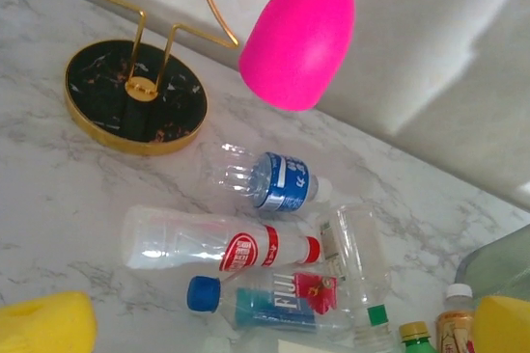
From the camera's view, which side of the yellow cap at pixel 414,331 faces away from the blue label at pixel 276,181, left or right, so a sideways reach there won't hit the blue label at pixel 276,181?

right

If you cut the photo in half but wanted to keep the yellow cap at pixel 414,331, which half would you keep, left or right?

right

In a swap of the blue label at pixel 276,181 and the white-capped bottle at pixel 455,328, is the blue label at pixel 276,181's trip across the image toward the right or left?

right

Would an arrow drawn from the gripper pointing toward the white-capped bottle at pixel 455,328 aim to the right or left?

right

